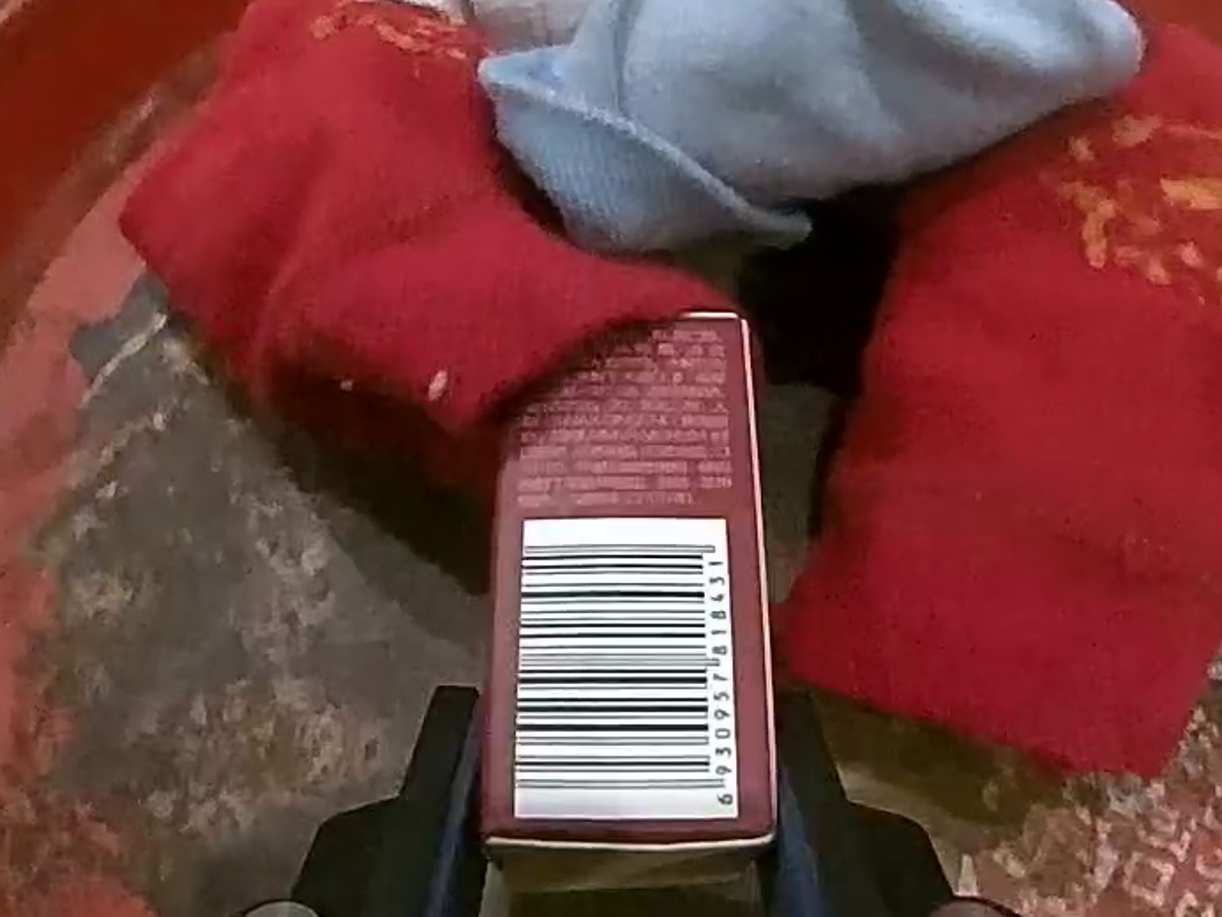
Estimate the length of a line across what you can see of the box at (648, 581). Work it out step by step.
Physical span ≈ 2.9 cm
Edge pixels: (490, 588), (769, 576)
Span in pixels = √((769 − 490)² + (588 − 576)²) = 279 px
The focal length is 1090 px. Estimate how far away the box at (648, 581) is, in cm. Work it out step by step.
Depth = focal length × physical span ÷ span in pixels = 1090 × 2.9 ÷ 279 = 11.3 cm
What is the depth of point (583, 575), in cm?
11.1
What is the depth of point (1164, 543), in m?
0.114
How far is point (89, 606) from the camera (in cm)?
15.3
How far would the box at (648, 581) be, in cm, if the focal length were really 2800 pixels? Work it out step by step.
Depth = focal length × physical span ÷ span in pixels = 2800 × 2.9 ÷ 279 = 29.1 cm
